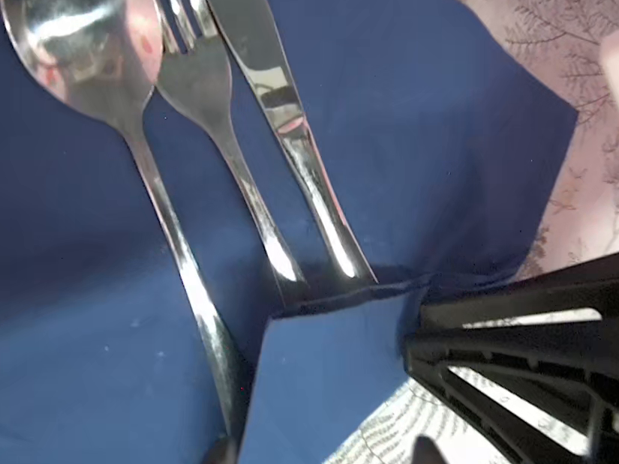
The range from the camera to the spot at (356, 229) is 17.7 centimetres.
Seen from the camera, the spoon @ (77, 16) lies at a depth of 12.0 centimetres.
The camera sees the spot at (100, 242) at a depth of 14.4 centimetres.
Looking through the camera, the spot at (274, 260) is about 16.5 centimetres away.
